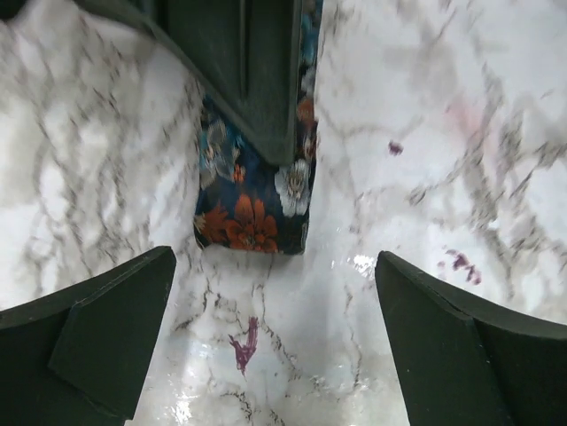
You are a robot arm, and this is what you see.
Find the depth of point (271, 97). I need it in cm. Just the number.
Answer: 16
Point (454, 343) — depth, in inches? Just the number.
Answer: 3
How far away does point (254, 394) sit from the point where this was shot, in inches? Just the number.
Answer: 7
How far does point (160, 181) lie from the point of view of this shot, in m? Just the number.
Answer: 0.20
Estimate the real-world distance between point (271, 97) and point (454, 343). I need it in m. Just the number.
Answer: 0.12
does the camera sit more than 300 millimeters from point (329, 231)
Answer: No.
